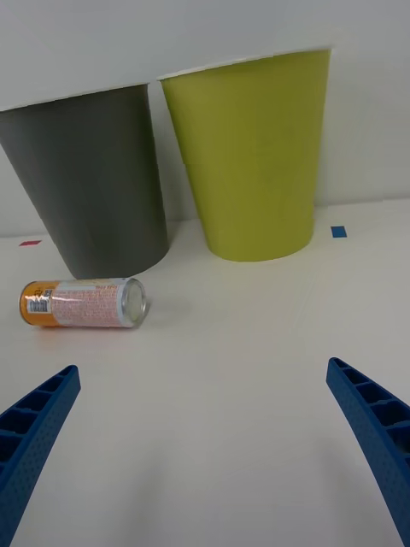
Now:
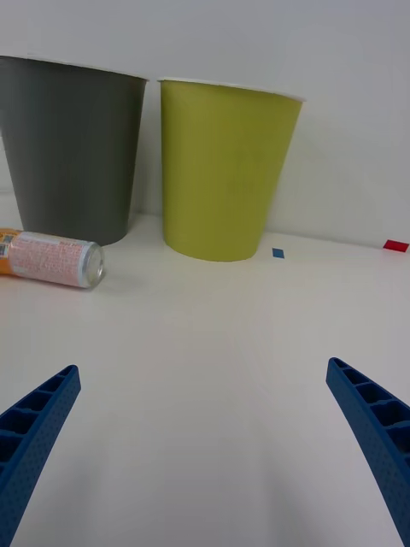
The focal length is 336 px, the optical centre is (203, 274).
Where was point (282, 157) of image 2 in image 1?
[318, 124]
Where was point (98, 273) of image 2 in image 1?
[142, 308]
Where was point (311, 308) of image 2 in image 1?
[390, 298]
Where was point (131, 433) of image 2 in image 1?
[194, 512]
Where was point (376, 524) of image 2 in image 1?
out of view
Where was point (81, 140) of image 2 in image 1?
[94, 172]
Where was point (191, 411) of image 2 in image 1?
[259, 472]
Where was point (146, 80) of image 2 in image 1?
[147, 84]
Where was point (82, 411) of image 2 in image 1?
[139, 487]
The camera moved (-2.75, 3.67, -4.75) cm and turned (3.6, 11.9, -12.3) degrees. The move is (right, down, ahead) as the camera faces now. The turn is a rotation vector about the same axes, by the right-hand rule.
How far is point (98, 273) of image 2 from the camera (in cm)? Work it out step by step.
In image 1: (142, 308)
Lens distortion: small
Corrected for the turn = (142, 308) rotated by (-3.6, -11.9, 12.3) degrees = (57, 310)
Parallax in x = 57 − 98 = -41 px
Pixels from centre = 57 − 203 = -146 px
Depth = (focal length × move right − pixels from centre × move ahead) / parallax = (336 × (-2.75) − (-146) × (-4.75)) / (-41) = (-924 − 693.5) / (-41) = -1617.5 / (-41) = 39.5 cm
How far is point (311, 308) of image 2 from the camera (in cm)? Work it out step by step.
In image 1: (390, 298)
Lens distortion: small
Corrected for the turn = (390, 298) rotated by (-3.6, -11.9, 12.3) degrees = (298, 346)
Parallax in y = 346 − 308 = 38 px
Pixels from centre = 346 − 274 = 72 px
Depth = (focal length × move down − pixels from centre × move ahead) / parallax = (336 × 3.67 − 72 × (-4.75)) / 38 = (1233.12 − (-342)) / 38 = 1575.12 / 38 = 41.5 cm
